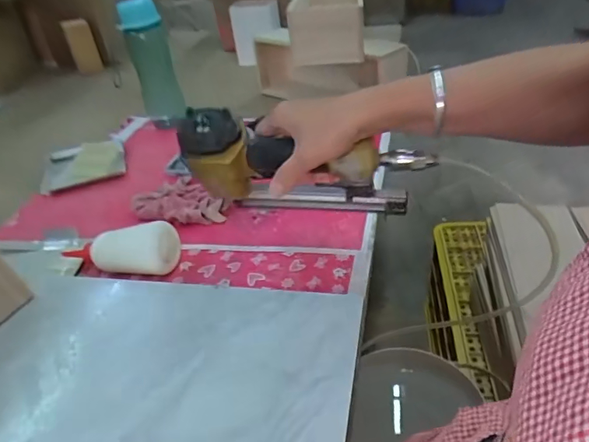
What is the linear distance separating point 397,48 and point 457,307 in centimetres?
55.4

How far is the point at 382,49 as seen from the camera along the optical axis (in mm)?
813

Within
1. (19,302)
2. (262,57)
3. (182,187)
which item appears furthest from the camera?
(262,57)

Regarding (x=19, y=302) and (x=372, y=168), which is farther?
(x=19, y=302)

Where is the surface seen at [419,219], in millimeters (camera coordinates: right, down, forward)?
(448, -7, 1608)

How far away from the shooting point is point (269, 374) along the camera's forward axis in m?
0.432

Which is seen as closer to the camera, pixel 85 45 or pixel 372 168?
pixel 372 168

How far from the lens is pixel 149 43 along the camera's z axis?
35.67 inches

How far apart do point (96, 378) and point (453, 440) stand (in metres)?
0.331

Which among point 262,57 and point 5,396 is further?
point 262,57

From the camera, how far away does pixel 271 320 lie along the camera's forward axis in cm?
48.4

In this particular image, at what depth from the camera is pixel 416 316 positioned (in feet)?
4.459

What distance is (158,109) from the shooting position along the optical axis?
103.0 centimetres

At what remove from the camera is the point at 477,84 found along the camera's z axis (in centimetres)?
38.4

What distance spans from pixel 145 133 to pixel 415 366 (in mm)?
707

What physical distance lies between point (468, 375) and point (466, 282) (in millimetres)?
299

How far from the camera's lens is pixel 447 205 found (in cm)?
161.9

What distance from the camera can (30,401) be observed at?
0.439 metres

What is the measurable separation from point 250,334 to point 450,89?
305 millimetres

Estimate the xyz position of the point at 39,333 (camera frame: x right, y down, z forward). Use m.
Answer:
(-0.271, 0.120, 0.512)

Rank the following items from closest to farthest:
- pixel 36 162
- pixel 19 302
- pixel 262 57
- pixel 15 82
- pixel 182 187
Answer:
pixel 19 302
pixel 182 187
pixel 36 162
pixel 262 57
pixel 15 82

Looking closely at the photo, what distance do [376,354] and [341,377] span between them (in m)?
0.410

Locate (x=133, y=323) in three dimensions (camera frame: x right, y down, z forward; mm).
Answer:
(-170, 109, 502)
